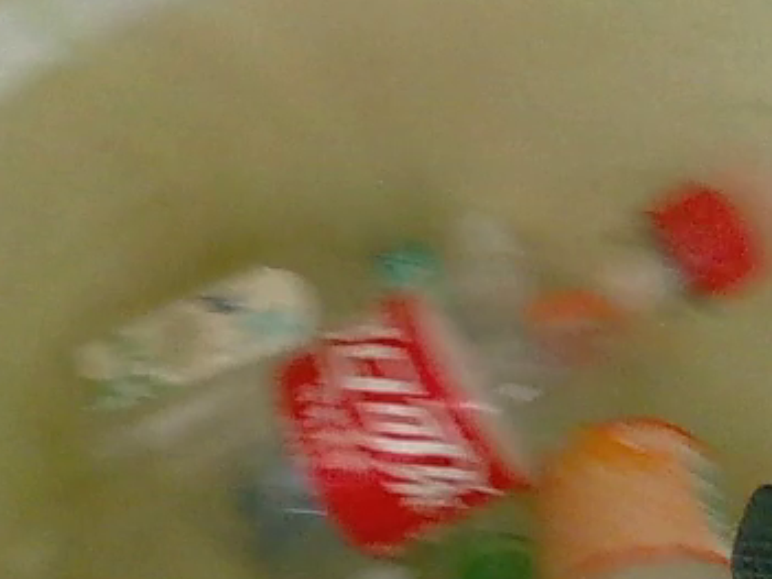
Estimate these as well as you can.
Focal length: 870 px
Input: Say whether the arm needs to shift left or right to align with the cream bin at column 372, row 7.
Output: right
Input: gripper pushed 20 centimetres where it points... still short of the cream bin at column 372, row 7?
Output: No
